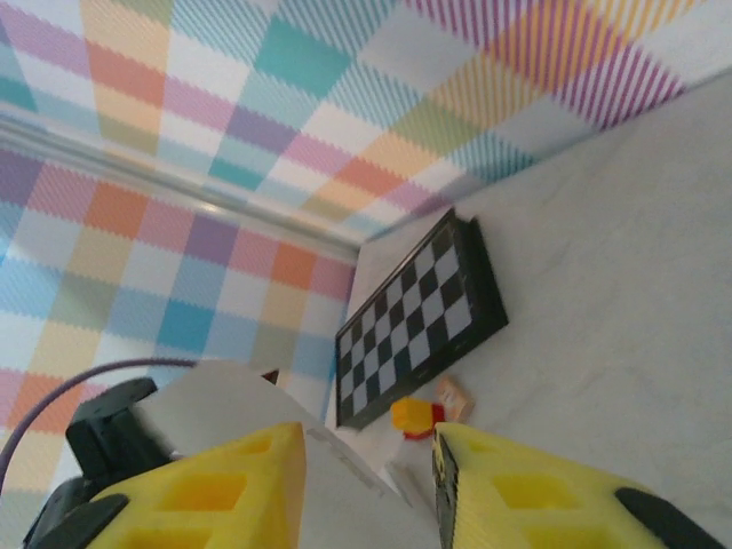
Given pixel (730, 165) and pixel (563, 275), the farther one from the lens is pixel (563, 275).
Checking pixel (76, 72) against pixel (651, 176), the one with less depth is pixel (651, 176).
The estimated depth of pixel (534, 55) from the camera is 401 millimeters.
As the crow flies, pixel (730, 165) to pixel (697, 168) is 23 millimeters.
Pixel (621, 117) has a depth from the camera of 450 millimeters.
